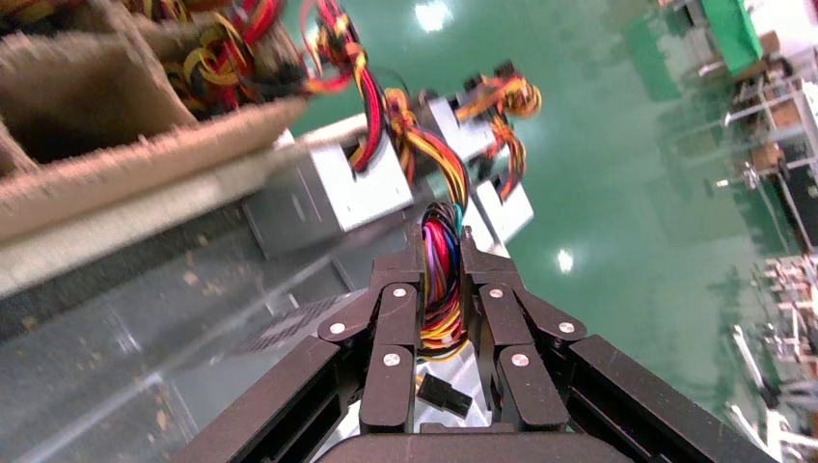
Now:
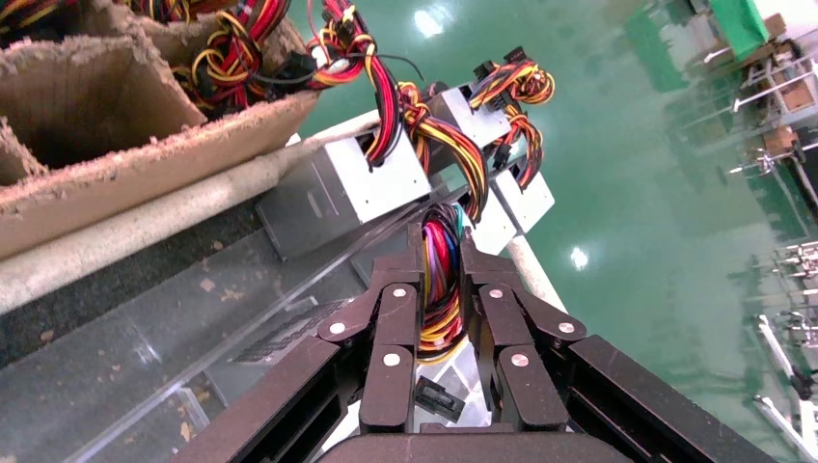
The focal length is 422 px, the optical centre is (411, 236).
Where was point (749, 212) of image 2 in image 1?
[731, 225]
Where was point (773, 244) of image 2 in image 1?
[753, 257]
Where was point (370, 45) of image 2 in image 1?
[360, 56]
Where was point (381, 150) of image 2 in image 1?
[366, 159]
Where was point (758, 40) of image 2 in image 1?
[752, 57]
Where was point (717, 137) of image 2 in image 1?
[706, 149]
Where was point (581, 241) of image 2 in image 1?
[565, 247]
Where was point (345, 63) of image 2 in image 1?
[335, 71]
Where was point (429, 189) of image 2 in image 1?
[412, 199]
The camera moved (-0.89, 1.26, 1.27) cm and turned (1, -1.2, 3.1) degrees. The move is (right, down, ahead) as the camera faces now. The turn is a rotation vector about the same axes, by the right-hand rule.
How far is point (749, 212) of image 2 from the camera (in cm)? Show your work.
Same point in image 1: (731, 225)
Lens distortion: small
With the camera's turn undone = (731, 225) rotated by (-1, 1.2, -3.1) degrees = (744, 214)
Parallax in x = 744 - 749 = -5 px, too small to triangulate
Depth: about 245.3 cm
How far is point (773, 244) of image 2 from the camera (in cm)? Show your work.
Same point in image 1: (753, 257)
Lens distortion: small
With the camera's turn undone = (753, 257) rotated by (-1, 1.2, -3.1) degrees = (769, 246)
Parallax in x = 769 - 773 = -4 px, too small to triangulate
Depth: about 254.1 cm
